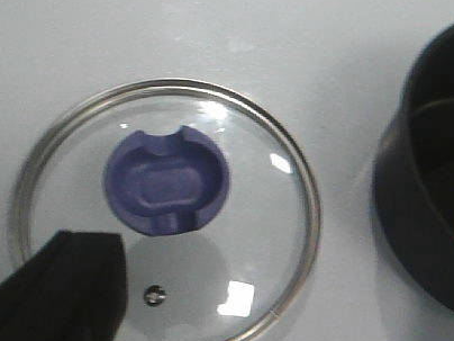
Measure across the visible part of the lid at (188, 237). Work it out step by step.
Physical size: about 17.9 cm
Edges: (69, 111), (271, 324)
Size in pixels = sqrt((271 - 69)^2 + (324 - 111)^2) = 294 px
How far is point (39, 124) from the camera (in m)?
0.341
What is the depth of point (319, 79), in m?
0.386
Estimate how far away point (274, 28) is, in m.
0.399
